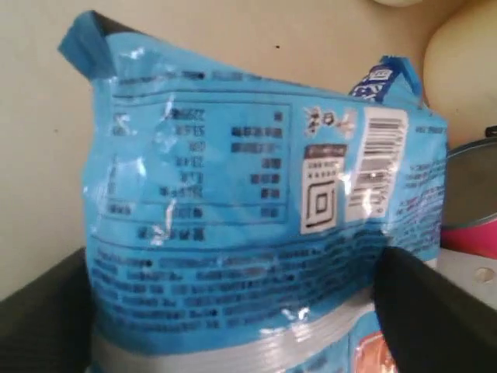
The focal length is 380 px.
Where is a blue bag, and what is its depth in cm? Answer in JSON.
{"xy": [232, 179], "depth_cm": 8.4}
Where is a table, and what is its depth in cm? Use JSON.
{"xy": [39, 155], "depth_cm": 12.3}
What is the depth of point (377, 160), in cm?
10.3
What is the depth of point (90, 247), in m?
0.094
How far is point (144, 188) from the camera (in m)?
0.085
